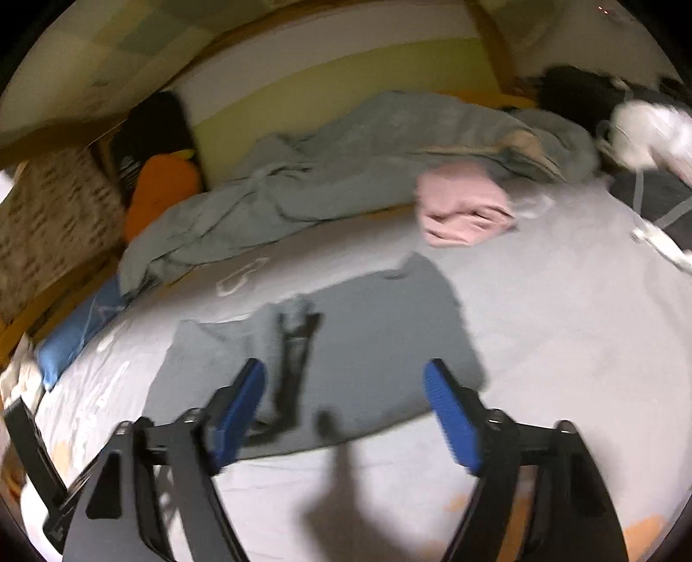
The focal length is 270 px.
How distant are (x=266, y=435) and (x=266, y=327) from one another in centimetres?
8.6

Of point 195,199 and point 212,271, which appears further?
point 195,199

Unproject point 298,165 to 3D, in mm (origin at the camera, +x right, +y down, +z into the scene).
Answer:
(-131, -350, 673)

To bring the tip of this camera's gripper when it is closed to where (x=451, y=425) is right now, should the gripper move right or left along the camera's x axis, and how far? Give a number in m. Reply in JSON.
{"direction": "right", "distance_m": 0.035}

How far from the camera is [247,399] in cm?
8.7

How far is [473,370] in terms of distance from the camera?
141 mm

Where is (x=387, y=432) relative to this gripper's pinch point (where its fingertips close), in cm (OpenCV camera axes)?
(2.3, 4.5, 0.8)

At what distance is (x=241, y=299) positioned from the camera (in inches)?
15.20

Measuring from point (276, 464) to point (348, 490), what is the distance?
53 mm

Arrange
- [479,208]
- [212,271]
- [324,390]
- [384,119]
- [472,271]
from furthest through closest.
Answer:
[384,119]
[212,271]
[479,208]
[472,271]
[324,390]

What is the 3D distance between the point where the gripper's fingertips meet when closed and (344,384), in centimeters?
4.9

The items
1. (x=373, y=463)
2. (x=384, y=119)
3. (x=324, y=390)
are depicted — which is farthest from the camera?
(x=384, y=119)

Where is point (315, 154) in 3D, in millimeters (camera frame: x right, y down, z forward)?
(-102, -468, 824)

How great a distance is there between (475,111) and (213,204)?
2.570ft

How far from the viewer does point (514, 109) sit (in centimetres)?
54.1

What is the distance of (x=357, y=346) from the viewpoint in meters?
0.193

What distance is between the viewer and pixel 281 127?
36.75 inches

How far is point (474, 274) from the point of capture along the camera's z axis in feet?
0.752

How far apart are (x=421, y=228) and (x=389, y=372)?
0.261 metres

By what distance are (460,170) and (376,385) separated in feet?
1.137

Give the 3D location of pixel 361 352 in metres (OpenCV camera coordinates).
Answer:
(0.012, 0.044, 0.187)

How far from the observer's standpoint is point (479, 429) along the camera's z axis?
0.204ft

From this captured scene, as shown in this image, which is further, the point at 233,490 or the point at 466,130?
the point at 466,130

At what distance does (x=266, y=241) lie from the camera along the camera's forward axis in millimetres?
623

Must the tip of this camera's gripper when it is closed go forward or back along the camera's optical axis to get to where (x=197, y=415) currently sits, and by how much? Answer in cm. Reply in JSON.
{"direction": "back", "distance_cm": 5.9}

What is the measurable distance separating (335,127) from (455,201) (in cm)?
72.3

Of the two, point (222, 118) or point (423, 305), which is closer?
point (423, 305)
